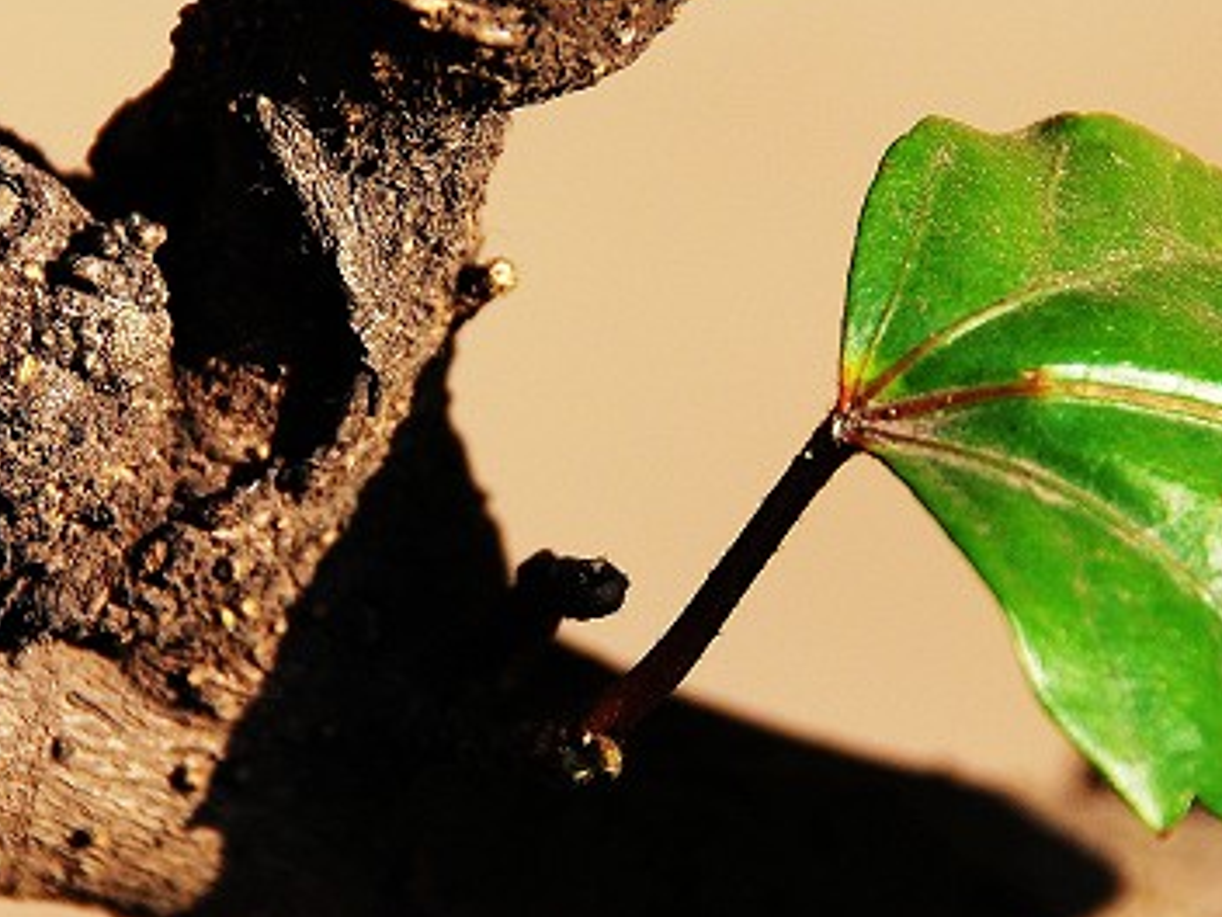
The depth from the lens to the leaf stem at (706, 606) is 16.1 cm.
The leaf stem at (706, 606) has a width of 0.2 cm.
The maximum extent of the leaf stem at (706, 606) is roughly 2.3 cm.
